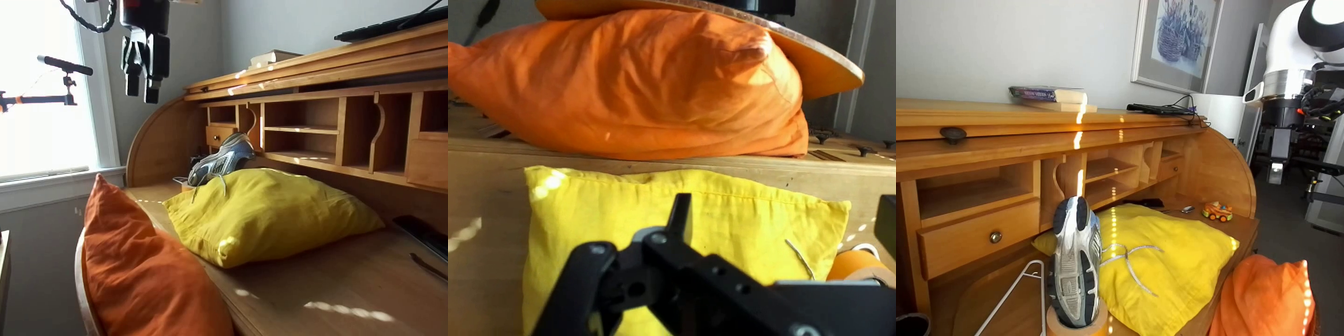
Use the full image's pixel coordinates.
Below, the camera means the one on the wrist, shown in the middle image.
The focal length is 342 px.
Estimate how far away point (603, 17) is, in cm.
38.6
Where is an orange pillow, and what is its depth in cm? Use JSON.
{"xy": [641, 93], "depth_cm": 34.2}
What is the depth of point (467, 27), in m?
1.076
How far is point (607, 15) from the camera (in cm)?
40.4
